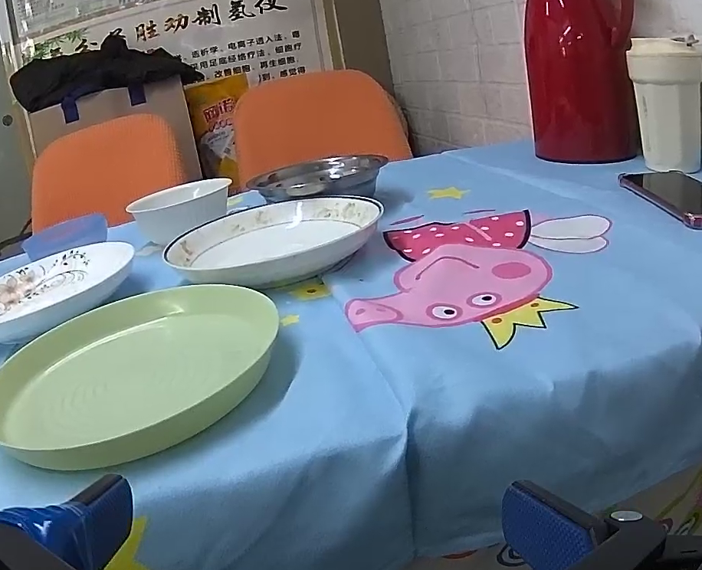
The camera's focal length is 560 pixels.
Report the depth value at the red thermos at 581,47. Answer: 23.8 in
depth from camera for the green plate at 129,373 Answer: 12.4 in
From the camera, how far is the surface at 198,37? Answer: 58.6 in
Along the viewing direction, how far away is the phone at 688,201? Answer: 17.2 in
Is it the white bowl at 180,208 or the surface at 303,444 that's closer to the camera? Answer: the surface at 303,444
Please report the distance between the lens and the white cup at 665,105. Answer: 20.9 in
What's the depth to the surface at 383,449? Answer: 9.0 in
